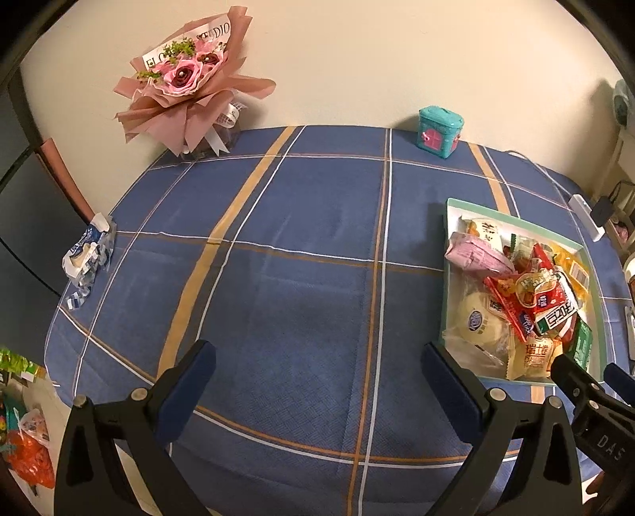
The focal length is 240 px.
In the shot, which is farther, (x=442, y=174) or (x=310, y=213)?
(x=442, y=174)

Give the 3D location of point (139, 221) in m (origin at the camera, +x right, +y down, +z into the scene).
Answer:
(-0.359, -0.104, 0.393)

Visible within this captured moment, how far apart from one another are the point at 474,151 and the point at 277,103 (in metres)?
0.472

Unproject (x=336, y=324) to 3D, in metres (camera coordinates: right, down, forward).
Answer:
(0.021, 0.053, 0.246)

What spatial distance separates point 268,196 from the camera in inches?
14.61

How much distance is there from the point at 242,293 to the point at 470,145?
0.568 m

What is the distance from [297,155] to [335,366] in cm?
38.4

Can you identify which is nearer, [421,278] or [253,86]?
[421,278]

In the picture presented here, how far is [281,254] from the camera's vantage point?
303mm

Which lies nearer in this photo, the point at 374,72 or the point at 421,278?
the point at 421,278

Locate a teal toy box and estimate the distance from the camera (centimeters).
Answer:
[441,129], 35.0 centimeters

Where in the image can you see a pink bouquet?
(187, 79)

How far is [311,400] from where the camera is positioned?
20.6 centimetres

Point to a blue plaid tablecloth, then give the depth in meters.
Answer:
(302, 246), 0.307 meters

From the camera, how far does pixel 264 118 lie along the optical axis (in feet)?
1.686

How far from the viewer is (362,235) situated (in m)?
0.306

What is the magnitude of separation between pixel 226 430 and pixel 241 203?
324 mm

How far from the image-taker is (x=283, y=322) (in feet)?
0.830

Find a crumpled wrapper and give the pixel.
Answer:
[89,254]

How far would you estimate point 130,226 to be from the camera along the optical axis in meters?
0.390

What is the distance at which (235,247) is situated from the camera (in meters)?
0.318
